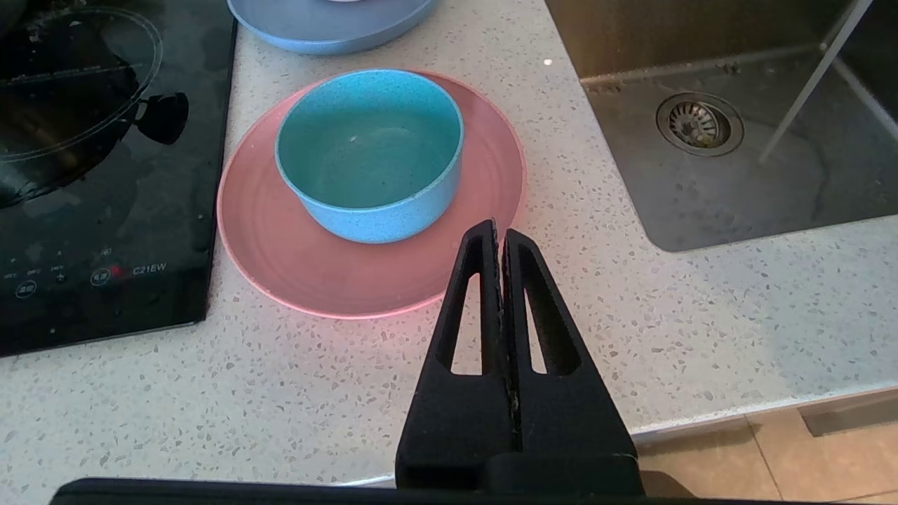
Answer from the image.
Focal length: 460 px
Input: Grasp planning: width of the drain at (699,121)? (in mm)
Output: 104 mm
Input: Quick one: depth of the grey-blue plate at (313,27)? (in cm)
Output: 34.5 cm
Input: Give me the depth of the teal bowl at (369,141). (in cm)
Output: 27.3 cm
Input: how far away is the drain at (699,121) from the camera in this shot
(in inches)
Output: 22.0 in
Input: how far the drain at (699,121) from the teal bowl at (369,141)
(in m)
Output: 0.467 m
